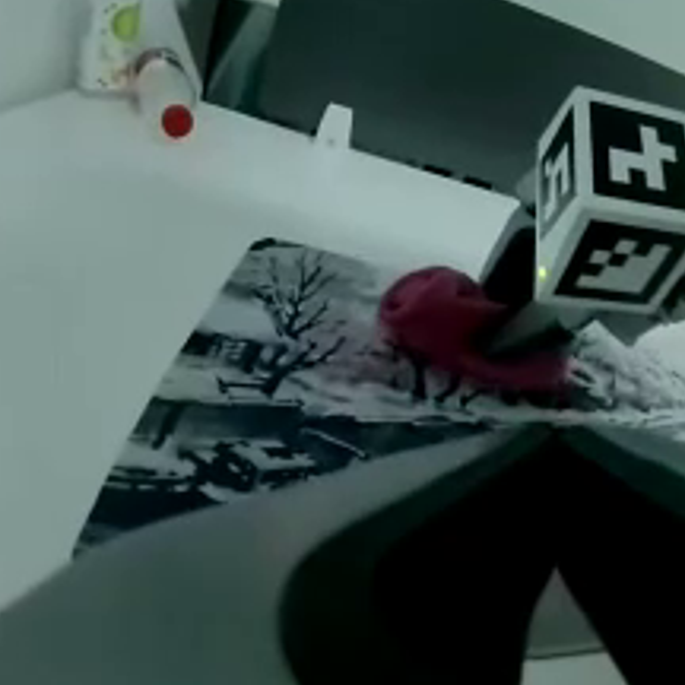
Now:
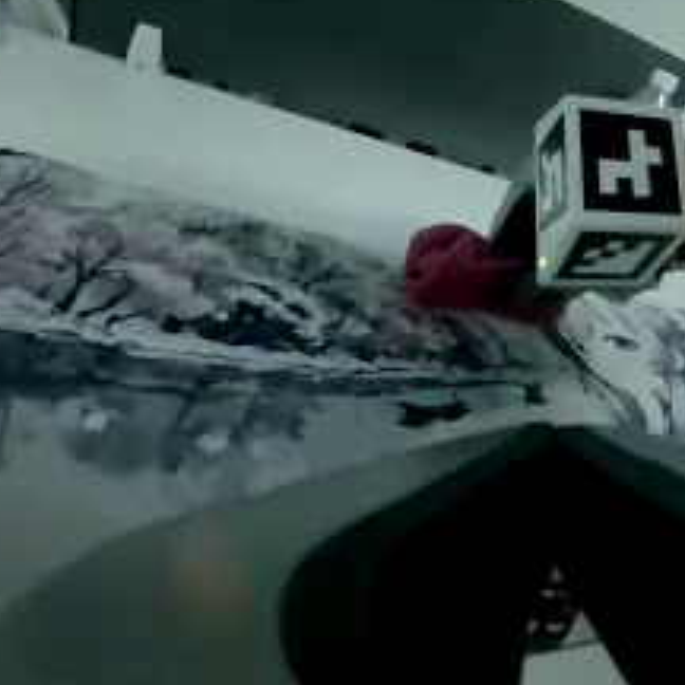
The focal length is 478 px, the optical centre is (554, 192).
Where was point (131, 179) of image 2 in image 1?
[389, 262]
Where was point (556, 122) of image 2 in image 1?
moved
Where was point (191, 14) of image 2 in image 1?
[379, 94]
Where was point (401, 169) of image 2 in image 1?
hidden
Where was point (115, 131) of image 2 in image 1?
[345, 212]
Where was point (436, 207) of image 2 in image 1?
hidden
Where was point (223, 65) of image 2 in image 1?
[407, 140]
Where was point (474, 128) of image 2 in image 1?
hidden
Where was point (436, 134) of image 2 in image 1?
hidden
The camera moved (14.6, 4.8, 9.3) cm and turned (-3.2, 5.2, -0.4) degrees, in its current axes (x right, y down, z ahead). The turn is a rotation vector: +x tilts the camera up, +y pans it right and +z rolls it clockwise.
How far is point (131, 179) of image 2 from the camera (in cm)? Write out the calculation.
Same point in image 1: (389, 262)
Lens distortion: too large to triangulate
Estimated depth ≈ 30.3 cm
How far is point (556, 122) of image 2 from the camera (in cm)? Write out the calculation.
Same point in image 1: it moved, so can't triangulate
Estimated depth ≈ 24.2 cm
